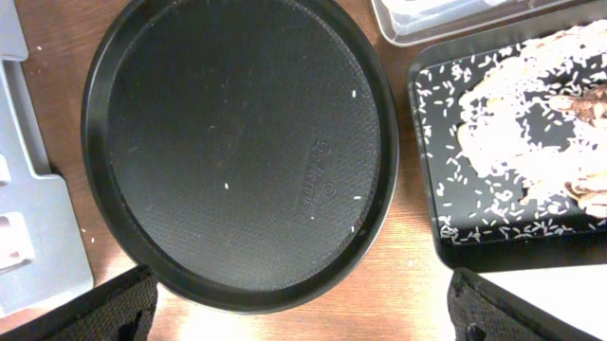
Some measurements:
**Are my fingertips within 10 cm of the shallow black rectangular tray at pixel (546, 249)? (Y/N)**
N

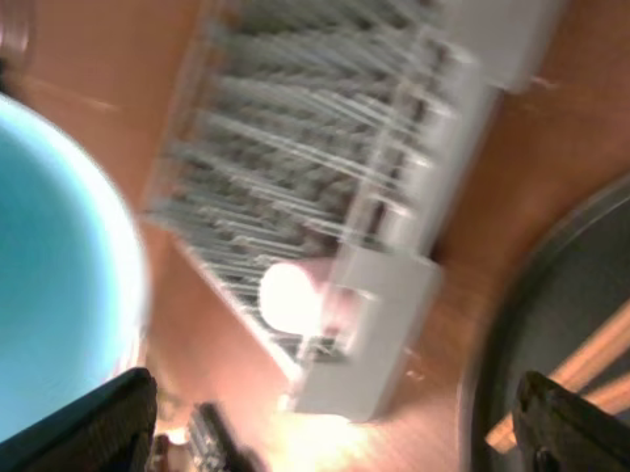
**Are my fingertips within 10 cm of the round tray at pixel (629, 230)? (Y/N)**
N

